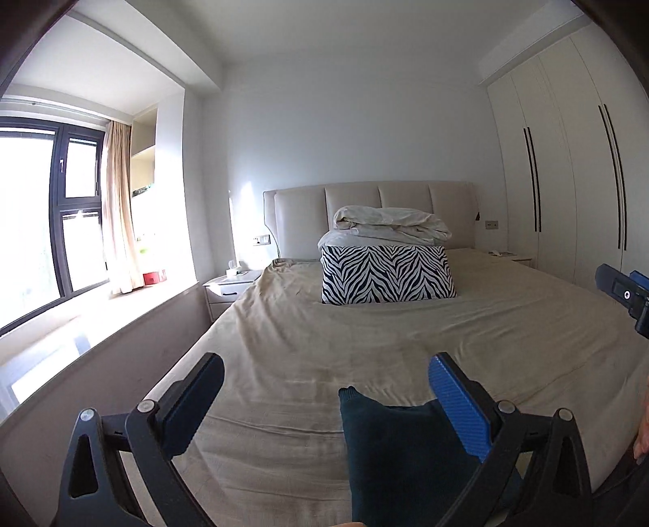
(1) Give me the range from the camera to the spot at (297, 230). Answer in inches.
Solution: 84.9in
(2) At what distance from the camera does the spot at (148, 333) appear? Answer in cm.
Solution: 136.8cm
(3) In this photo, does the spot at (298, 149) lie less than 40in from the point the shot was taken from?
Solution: No
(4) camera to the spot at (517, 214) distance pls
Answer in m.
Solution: 1.884m
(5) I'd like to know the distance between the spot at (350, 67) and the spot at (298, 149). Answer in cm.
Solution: 110.7cm
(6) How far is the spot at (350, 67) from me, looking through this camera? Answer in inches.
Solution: 72.7in
